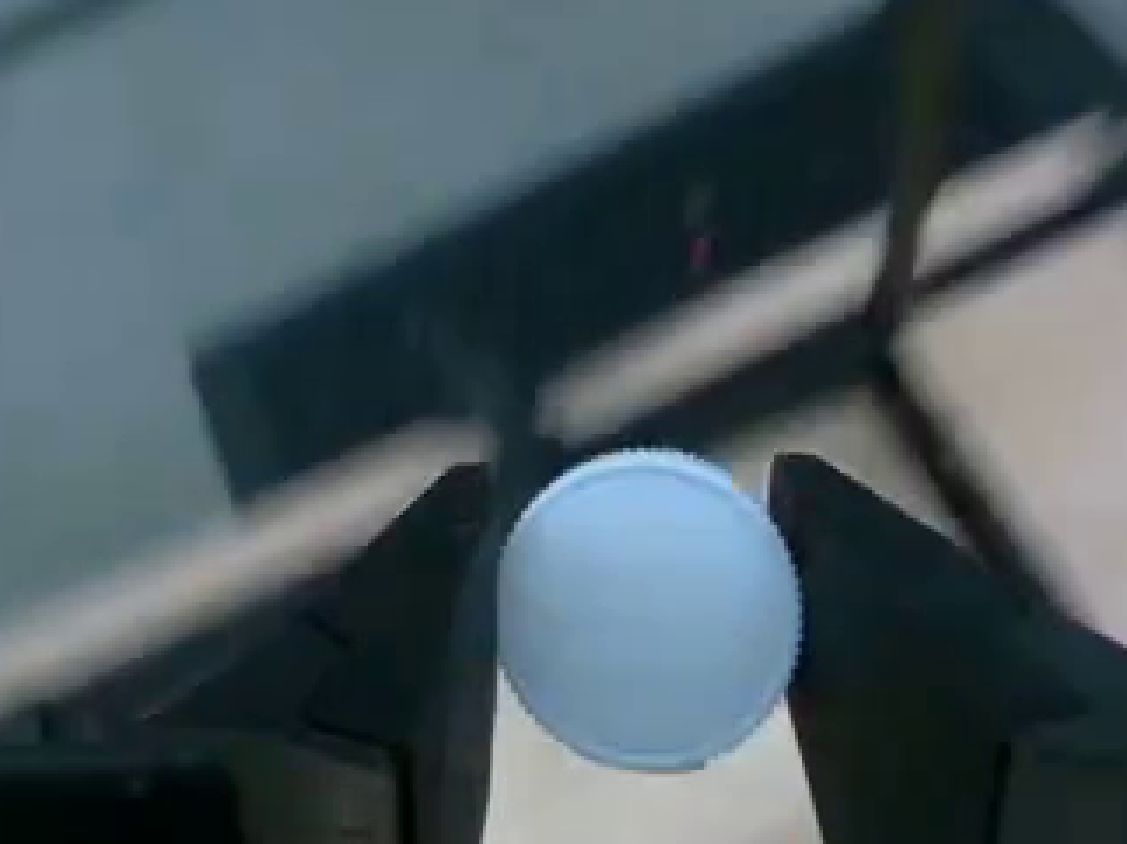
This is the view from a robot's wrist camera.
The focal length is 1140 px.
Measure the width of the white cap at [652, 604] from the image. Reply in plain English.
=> A gripper closing on the white cap at [652, 604] needs an opening of about 24 mm.
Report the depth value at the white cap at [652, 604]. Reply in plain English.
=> Along the camera's viewing axis, the white cap at [652, 604] is 93 mm out.
